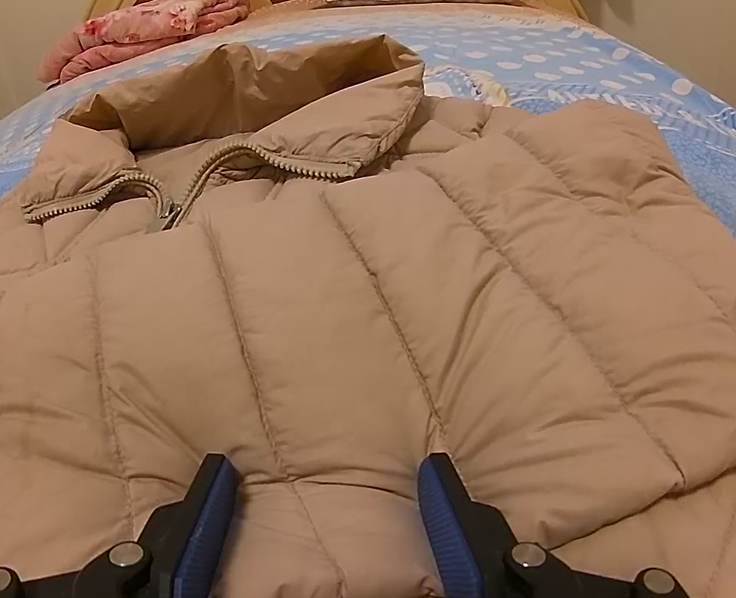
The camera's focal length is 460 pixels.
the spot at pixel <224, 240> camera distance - 6.8 inches
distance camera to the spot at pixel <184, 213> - 9.0 inches
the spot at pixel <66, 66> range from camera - 39.5 inches
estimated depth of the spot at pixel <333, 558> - 3.5 inches
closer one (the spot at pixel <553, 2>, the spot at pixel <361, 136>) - the spot at pixel <361, 136>
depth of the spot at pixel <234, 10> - 46.1 inches
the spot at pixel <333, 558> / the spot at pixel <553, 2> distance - 68.1 inches
